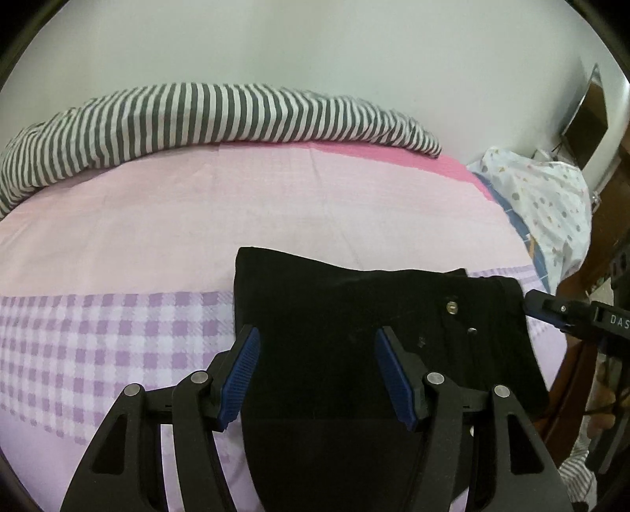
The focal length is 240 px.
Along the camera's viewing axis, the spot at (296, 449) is 105 mm out.
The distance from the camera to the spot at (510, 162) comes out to 666 mm.
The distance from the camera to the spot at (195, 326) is 169 mm.
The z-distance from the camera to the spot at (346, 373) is 133 mm.
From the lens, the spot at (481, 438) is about 50 mm away.
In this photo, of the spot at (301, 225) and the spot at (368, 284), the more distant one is the spot at (301, 225).
